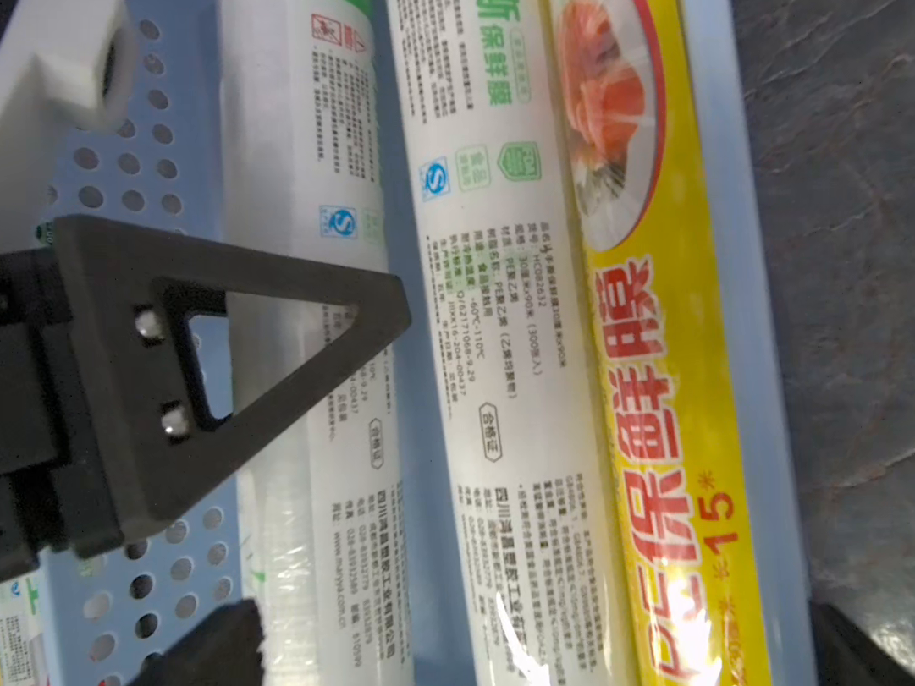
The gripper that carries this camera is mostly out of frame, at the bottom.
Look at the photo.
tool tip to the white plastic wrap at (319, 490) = 7.6 centimeters
